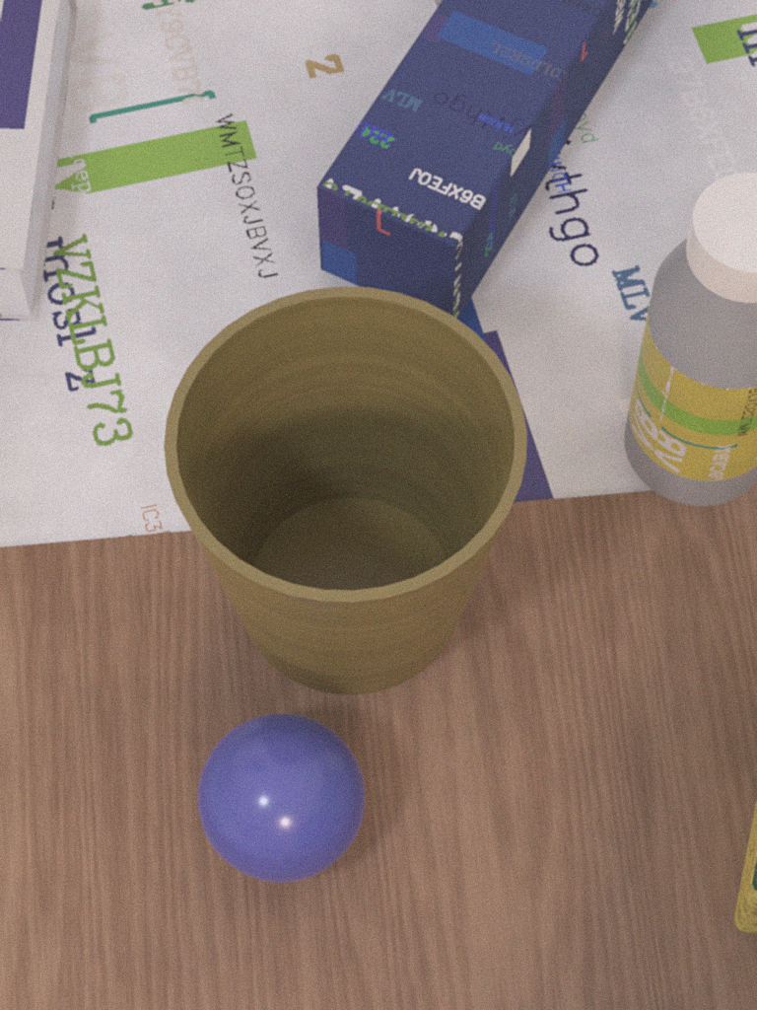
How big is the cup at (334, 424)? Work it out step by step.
Actual span ≈ 10.2 cm
Edge pixels: (267, 303), (451, 634)
Apparent span = √((451 - 267)² + (634 - 303)²) = 379 px
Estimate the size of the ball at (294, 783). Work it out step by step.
Actual span ≈ 4.2 cm
Edge pixels: (221, 857), (339, 739)
Apparent span = √((339 - 221)² + (857 - 739)²) = 167 px
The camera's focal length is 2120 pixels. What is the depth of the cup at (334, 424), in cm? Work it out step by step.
Depth = focal length × actual span / apparent span = 2120 × 10.2 / 379 = 57.1 cm
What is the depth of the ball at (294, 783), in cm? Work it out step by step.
Depth = focal length × actual span / apparent span = 2120 × 4.2 / 167 = 53.3 cm
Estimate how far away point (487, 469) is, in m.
0.55
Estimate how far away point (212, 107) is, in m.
0.68
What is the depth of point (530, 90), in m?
0.62
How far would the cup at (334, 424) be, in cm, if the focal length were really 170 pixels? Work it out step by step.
Depth = focal length × actual span / apparent span = 170 × 10.2 / 379 = 4.6 cm
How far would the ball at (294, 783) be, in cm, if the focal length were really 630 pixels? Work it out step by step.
Depth = focal length × actual span / apparent span = 630 × 4.2 / 167 = 15.8 cm
